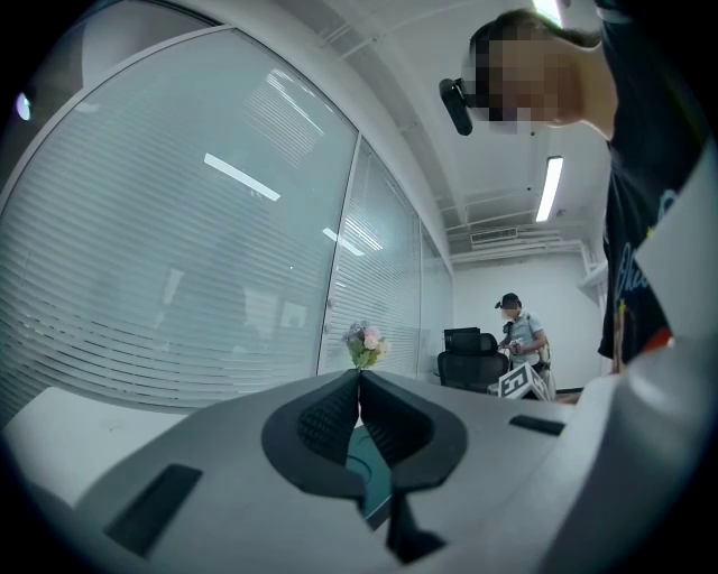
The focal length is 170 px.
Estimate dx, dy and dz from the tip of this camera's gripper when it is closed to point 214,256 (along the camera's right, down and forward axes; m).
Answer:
(-0.380, -0.131, 0.246)

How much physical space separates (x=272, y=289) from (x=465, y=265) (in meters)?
3.87

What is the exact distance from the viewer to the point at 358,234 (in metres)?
0.83

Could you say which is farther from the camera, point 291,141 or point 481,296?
point 481,296

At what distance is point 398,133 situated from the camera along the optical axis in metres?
1.64

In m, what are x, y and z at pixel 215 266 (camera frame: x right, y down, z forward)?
(-0.368, -0.052, 0.358)

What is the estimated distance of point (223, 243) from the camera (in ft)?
1.23

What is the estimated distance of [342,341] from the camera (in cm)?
68.4

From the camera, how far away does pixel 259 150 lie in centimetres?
43.8

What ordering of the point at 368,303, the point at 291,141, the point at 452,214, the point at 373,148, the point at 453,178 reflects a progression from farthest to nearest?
the point at 452,214 → the point at 453,178 → the point at 373,148 → the point at 368,303 → the point at 291,141

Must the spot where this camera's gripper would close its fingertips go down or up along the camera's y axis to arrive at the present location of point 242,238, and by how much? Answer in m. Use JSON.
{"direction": "up", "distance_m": 0.190}

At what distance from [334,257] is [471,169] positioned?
8.901 ft

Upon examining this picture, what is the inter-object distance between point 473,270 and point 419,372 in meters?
2.84

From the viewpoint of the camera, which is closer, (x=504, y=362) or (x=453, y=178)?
(x=504, y=362)

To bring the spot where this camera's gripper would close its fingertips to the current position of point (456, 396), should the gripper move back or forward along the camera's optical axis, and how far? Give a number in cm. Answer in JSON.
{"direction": "back", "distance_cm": 4.5}

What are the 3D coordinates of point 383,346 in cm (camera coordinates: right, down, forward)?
(8.4, 21.2, 56.4)

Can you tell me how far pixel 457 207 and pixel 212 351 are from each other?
3560 millimetres

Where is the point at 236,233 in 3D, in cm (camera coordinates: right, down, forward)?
(-34.2, -14.7, 40.0)

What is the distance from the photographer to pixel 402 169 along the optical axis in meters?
1.51

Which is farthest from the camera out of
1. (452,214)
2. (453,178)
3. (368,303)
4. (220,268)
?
(452,214)

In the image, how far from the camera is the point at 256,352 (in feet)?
1.39

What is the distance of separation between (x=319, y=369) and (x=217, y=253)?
0.50 metres

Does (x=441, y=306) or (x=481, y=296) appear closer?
(x=441, y=306)

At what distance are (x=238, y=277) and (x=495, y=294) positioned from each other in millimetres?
3873

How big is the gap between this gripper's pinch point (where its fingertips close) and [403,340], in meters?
1.14

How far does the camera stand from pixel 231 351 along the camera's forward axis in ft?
1.21

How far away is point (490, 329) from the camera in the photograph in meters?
2.69
